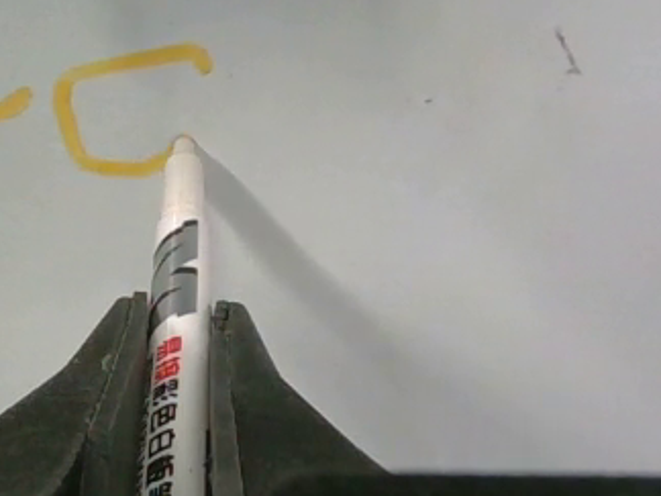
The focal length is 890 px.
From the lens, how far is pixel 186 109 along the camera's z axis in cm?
17.2

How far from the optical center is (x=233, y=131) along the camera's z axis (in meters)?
0.18

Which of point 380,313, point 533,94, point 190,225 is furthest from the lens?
point 380,313

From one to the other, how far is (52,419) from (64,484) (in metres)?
0.02

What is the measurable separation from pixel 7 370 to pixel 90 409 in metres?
0.12

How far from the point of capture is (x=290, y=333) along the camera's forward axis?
208mm

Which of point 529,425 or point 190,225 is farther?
point 529,425

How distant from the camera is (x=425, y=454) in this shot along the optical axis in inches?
9.16

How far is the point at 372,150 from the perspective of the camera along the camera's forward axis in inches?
7.20

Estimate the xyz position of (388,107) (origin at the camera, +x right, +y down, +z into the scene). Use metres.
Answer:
(0.011, -0.028, 0.178)

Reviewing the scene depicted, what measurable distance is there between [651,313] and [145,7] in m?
0.13

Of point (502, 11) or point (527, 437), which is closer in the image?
point (502, 11)

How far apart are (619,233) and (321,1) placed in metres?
0.09

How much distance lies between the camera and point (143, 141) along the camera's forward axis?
0.17 metres

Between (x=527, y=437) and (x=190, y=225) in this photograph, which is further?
(x=527, y=437)

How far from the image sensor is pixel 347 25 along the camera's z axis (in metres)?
0.17

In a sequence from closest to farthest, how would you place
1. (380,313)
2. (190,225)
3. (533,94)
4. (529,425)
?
(190,225) < (533,94) < (380,313) < (529,425)

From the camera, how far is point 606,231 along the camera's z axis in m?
0.20

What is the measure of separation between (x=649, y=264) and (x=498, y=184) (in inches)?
1.65

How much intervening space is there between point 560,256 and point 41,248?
0.374 feet

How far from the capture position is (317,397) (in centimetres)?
21.9

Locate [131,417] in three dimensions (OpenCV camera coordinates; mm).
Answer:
(-25, 21, 107)

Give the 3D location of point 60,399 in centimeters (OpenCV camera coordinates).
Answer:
(-3.0, 1.7, 9.7)
